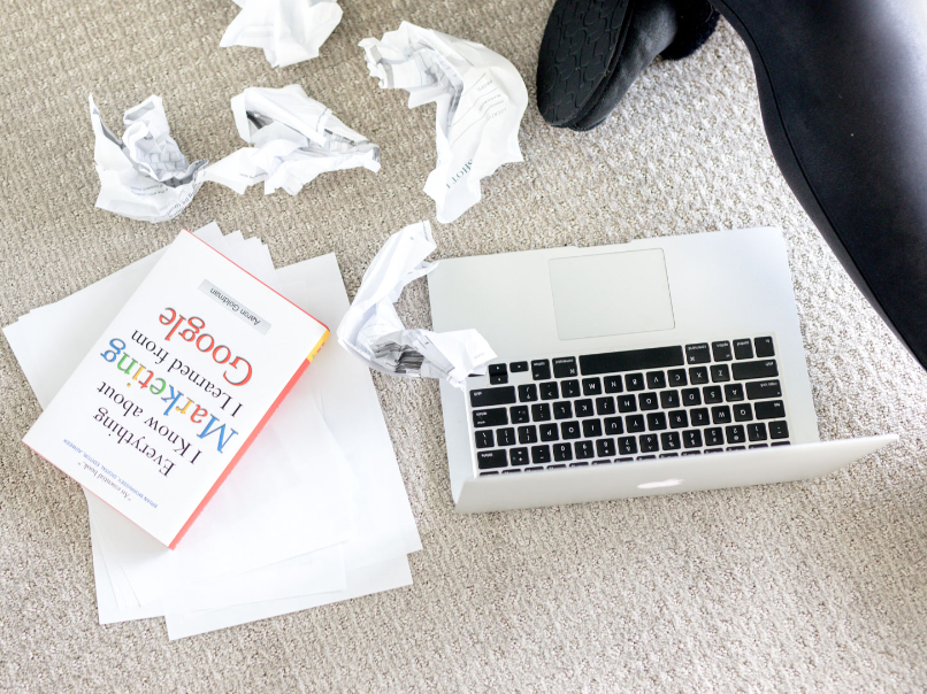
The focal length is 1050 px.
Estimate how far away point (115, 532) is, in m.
0.91
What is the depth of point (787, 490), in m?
0.91
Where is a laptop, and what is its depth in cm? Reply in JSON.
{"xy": [629, 374], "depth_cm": 87.8}
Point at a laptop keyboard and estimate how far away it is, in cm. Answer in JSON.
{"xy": [629, 407], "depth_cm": 87.2}
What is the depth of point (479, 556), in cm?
90.3
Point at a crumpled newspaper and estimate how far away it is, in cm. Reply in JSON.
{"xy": [459, 102], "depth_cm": 89.6}
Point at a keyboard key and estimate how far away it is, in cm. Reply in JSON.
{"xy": [631, 360], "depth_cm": 87.8}
